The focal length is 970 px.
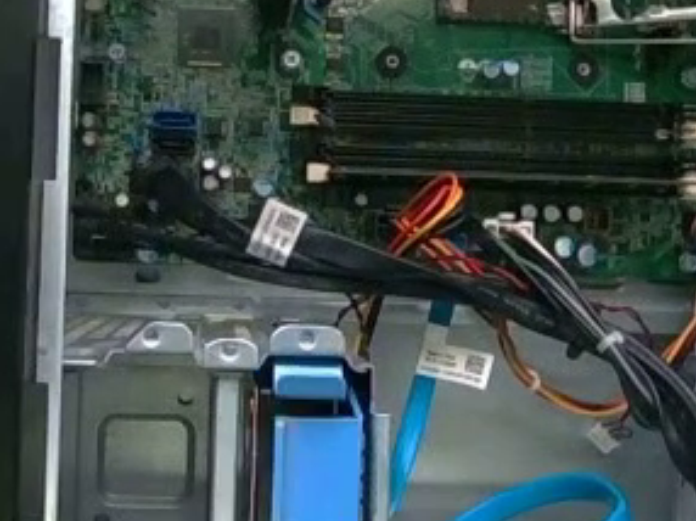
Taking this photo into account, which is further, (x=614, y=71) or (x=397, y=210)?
(x=614, y=71)

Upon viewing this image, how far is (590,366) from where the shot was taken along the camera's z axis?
0.40 m

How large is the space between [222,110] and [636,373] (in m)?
0.17

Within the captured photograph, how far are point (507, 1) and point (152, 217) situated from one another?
16.2 cm

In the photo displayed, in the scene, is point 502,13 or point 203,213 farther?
point 502,13

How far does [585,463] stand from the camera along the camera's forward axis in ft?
1.31

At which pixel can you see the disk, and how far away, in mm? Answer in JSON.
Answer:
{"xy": [312, 471], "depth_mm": 228}

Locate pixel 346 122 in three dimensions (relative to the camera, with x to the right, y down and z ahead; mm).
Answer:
(-1, -51, 358)

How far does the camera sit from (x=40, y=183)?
8.14 inches

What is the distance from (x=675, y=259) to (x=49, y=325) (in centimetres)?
26.3

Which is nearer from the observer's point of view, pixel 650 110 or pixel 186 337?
pixel 186 337

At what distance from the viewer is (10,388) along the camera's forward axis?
20.1 centimetres

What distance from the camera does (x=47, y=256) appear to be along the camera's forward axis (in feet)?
0.68

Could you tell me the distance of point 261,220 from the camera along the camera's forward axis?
29.0 centimetres

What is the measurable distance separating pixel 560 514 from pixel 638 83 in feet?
0.57

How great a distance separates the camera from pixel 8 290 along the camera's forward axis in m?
0.20

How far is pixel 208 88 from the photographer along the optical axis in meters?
0.36

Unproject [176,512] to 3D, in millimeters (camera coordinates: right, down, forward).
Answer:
(-67, 97, 374)
